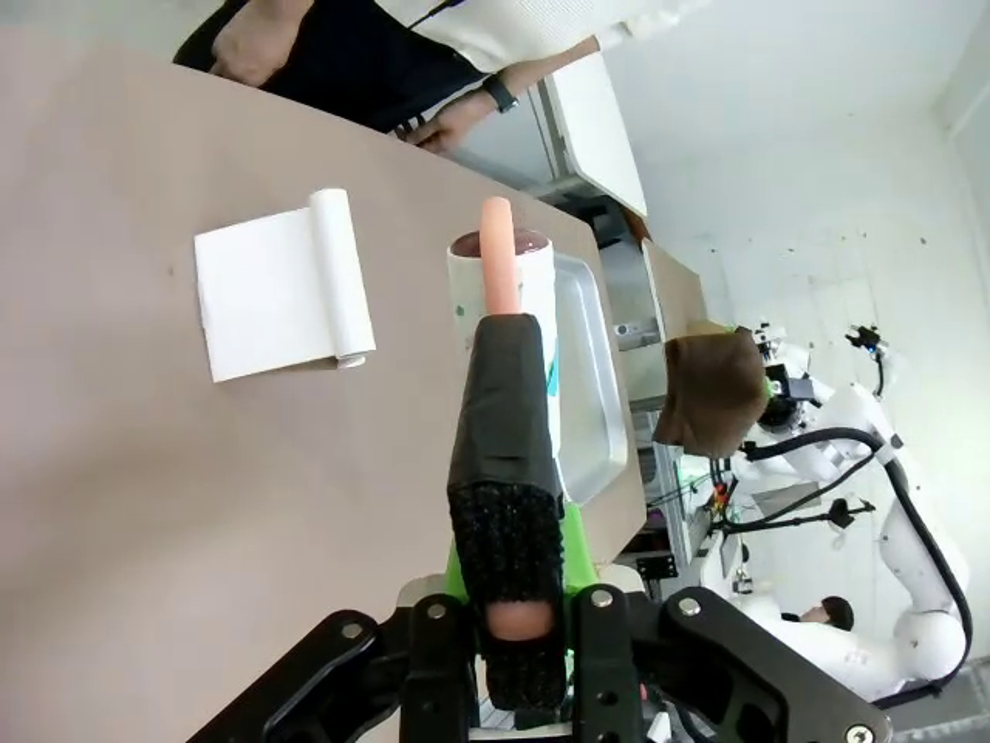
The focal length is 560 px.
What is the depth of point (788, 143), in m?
3.072
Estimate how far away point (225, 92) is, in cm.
36.0
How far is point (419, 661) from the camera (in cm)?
9.2
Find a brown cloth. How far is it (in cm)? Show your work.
Location: (716, 378)
Opposite edges: (705, 455), (722, 334)
Size in the image = sqrt((722 - 705)**2 + (455 - 334)**2) = 122 px
Real size ~ 14.8 cm
Distance from the camera = focal length * real size / size in the image = 560 * 14.8 / 122 = 67.9 cm
